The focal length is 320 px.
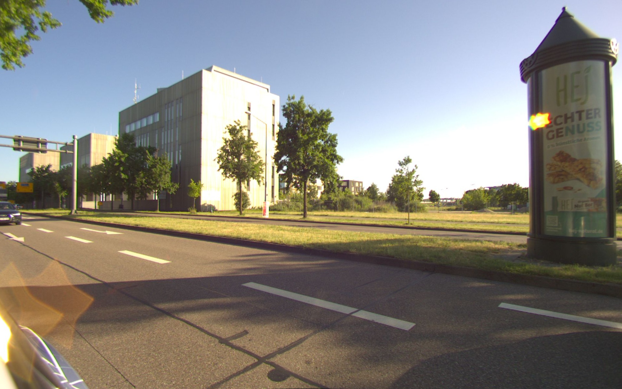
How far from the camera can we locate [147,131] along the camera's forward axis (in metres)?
68.9

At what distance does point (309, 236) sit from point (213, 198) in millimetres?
47444

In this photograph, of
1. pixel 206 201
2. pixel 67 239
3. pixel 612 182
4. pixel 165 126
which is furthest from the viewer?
pixel 165 126

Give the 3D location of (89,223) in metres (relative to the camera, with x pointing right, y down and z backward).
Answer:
(-14.17, 1.90, -21.16)

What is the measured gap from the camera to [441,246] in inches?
339

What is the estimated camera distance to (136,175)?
53.7 m

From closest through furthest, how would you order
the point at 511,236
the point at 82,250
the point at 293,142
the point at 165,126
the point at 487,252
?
the point at 487,252 < the point at 82,250 < the point at 511,236 < the point at 293,142 < the point at 165,126

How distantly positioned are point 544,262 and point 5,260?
12.8 metres

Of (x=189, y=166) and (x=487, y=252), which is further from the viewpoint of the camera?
(x=189, y=166)

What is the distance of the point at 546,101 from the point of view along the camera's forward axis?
6808 millimetres

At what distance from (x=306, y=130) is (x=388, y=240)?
19.8 m

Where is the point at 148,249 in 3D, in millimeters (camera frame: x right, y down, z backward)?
(-4965, 1708, -10201)

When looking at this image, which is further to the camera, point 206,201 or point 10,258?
point 206,201

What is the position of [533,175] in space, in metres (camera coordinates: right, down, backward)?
(5.03, -0.40, -7.17)

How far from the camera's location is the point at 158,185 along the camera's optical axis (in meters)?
48.7

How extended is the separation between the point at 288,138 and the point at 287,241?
2000 cm

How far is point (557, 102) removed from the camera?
21.7 feet

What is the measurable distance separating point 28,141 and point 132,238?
2186cm

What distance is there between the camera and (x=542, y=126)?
683 cm

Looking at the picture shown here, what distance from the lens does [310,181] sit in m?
31.1

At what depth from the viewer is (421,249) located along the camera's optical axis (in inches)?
305

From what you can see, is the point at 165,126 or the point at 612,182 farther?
the point at 165,126

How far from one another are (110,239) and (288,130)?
734 inches
